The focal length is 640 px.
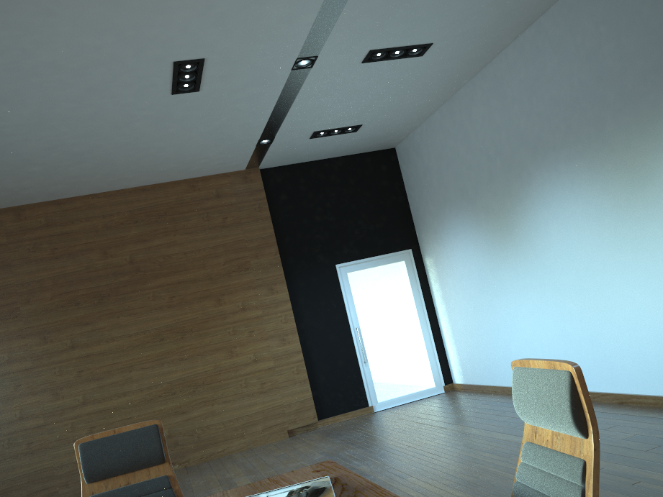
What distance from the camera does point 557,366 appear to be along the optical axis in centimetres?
176

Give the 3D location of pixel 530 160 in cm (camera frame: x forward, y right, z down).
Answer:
(665, 205, -91)

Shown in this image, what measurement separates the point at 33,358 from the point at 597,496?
298 inches

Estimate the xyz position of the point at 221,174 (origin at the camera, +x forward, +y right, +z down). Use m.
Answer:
(8.81, -1.51, -1.02)

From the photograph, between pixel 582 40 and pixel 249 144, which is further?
pixel 249 144

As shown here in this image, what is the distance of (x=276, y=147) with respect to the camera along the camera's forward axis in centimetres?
825

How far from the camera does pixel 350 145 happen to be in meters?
8.99

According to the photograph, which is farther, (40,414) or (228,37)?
(40,414)

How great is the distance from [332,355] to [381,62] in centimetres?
421

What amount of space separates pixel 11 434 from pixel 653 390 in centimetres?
705

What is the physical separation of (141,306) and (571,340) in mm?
5215

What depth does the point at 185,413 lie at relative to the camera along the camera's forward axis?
320 inches

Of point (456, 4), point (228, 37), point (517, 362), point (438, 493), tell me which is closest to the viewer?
point (517, 362)

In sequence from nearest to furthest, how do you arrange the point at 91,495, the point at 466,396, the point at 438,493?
the point at 91,495 → the point at 438,493 → the point at 466,396

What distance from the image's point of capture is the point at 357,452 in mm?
6534

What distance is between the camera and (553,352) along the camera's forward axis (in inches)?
270

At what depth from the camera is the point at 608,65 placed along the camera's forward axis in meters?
5.45

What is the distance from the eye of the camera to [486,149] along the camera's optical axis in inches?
291

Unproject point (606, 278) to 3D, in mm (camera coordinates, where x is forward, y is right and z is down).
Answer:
(5900, 2532, 280)

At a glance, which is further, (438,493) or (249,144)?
(249,144)

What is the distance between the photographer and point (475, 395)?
27.3ft

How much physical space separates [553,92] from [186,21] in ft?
11.4

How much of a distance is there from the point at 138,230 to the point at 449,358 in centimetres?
473
